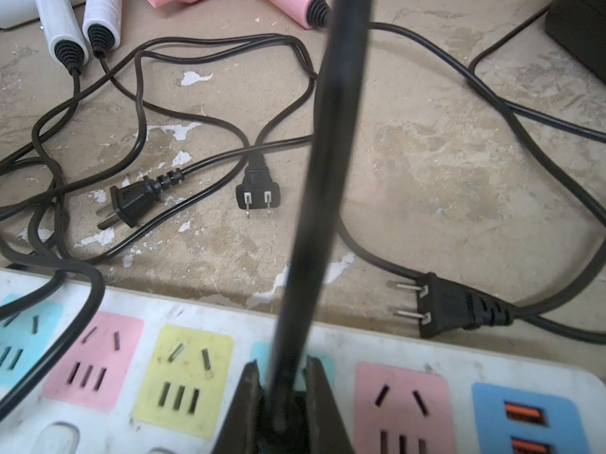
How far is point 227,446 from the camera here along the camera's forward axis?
0.06 metres

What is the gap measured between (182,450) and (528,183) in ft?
0.77

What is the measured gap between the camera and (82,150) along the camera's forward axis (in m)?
0.21

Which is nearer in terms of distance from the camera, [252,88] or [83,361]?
[83,361]

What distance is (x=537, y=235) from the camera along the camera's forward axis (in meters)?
0.18

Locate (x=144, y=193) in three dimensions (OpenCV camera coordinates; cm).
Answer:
(-10.2, -2.0, 17.0)

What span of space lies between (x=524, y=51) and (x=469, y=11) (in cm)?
7.6

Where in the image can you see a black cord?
(327, 142)

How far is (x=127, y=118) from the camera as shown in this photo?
231 millimetres

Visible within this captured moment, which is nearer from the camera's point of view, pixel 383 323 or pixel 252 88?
pixel 383 323

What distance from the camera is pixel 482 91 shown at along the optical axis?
0.765 feet

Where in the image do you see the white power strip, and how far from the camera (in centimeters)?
[205, 311], 12.4 centimeters

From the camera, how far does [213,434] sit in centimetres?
10.3

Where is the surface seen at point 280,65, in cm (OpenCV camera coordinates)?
(-2.3, -14.4, 26.4)

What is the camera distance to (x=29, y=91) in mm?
252

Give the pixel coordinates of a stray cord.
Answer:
(100,291)

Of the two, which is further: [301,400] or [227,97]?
[227,97]

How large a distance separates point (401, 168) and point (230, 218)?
0.399 ft

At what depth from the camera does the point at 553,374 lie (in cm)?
11.7

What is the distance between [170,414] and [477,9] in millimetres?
411
